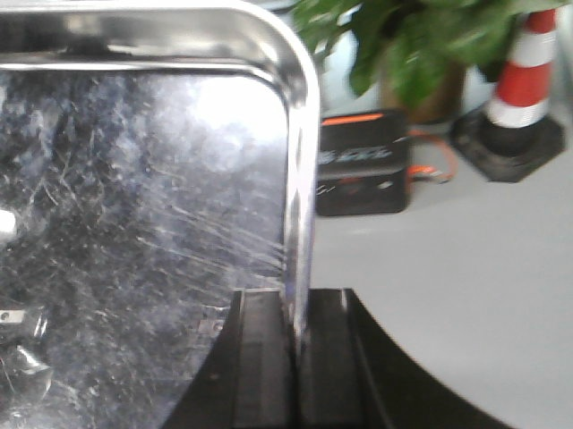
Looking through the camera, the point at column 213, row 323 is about seventeen centimetres away.
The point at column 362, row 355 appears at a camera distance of eight centimetres.
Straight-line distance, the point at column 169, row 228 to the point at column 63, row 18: eight centimetres.
